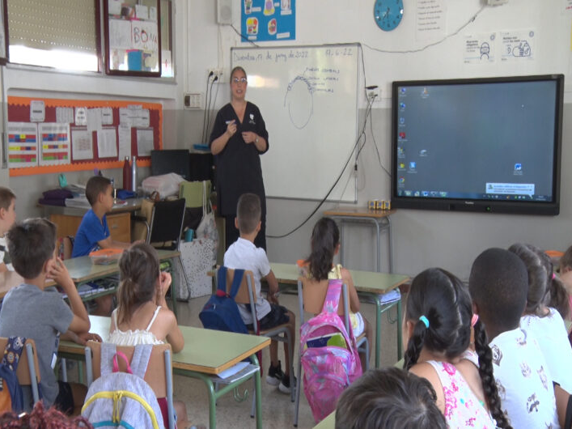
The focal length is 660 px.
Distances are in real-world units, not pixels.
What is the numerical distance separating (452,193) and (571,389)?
12.3 feet

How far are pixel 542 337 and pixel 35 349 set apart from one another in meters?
1.79

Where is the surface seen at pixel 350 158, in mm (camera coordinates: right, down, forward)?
(614, -534, 6302)

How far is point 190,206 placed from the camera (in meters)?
6.11

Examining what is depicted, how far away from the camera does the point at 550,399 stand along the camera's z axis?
1969 mm

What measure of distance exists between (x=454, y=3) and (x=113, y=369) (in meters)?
4.70

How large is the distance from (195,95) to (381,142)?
210 centimetres

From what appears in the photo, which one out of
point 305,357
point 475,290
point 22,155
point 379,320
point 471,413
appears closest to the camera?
point 471,413

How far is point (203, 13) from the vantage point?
22.6 feet

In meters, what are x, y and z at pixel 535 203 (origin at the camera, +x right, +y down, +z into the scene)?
(2.10, -0.09, 5.59)

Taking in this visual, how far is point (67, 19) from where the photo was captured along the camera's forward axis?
5.61 metres

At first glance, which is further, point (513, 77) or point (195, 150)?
point (195, 150)

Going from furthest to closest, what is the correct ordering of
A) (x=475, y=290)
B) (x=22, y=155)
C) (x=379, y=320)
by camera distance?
(x=22, y=155) > (x=379, y=320) > (x=475, y=290)

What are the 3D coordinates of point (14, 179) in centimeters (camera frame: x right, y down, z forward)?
(-215, -28, 525)

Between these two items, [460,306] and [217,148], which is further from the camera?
[217,148]

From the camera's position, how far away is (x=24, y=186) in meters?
5.35

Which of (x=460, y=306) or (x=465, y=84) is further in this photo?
(x=465, y=84)

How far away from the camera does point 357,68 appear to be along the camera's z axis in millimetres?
6177

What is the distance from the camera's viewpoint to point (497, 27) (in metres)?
5.66

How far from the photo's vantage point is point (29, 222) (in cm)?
277

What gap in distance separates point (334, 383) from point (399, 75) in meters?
3.72

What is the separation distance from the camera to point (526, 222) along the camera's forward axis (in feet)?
18.8

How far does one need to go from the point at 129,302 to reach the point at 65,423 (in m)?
1.63
